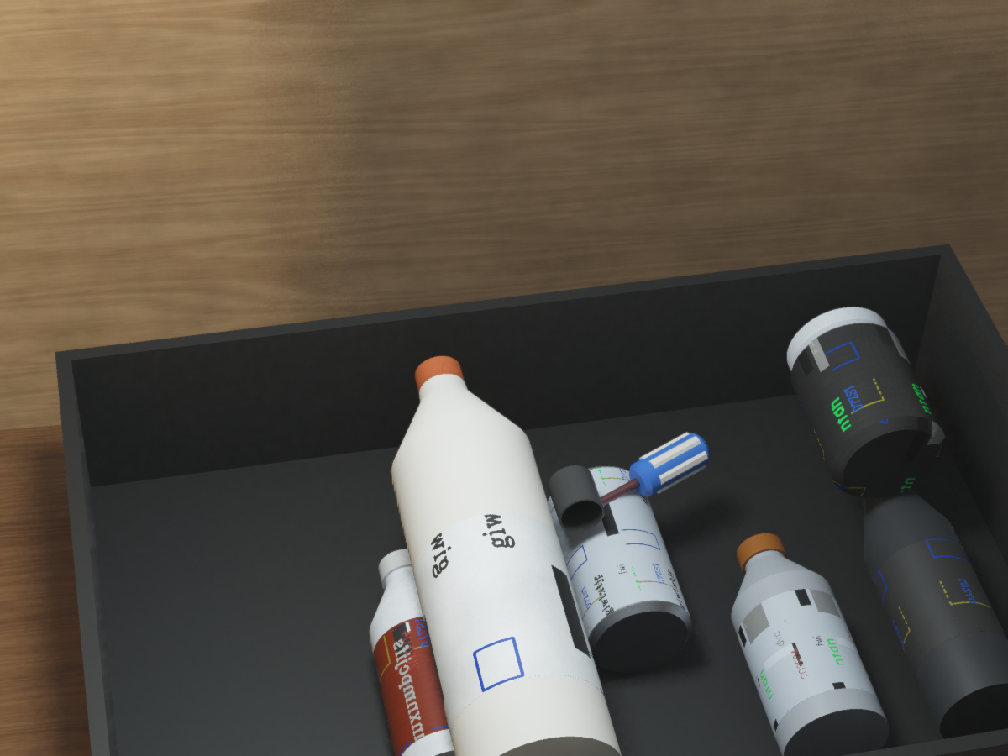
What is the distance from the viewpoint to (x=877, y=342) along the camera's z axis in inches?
53.26

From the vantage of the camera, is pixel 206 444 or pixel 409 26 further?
pixel 409 26

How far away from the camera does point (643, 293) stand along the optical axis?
1395 mm

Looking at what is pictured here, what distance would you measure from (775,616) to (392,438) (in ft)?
1.02

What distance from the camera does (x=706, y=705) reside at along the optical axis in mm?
1295

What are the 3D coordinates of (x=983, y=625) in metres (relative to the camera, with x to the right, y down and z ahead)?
(0.288, 0.149, 1.271)

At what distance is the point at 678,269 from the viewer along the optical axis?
1.89 metres

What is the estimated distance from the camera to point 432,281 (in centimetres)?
185.5

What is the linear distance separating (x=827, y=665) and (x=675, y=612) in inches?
3.84

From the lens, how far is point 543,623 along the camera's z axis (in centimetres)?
116.5

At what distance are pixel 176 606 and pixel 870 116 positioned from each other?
785 millimetres

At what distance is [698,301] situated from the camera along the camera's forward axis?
1.41 m

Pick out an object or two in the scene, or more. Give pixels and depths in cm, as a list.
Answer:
- cap [575,499]: 128.3 cm
- jar [863,403]: 131.8 cm

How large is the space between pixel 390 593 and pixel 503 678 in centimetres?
16.9

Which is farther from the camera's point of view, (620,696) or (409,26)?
(409,26)

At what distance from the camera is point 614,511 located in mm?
1319

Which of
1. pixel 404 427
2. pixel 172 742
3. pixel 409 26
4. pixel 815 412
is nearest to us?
pixel 172 742

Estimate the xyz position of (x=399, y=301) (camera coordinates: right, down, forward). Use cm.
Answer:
(-9.2, -6.8, 186.5)
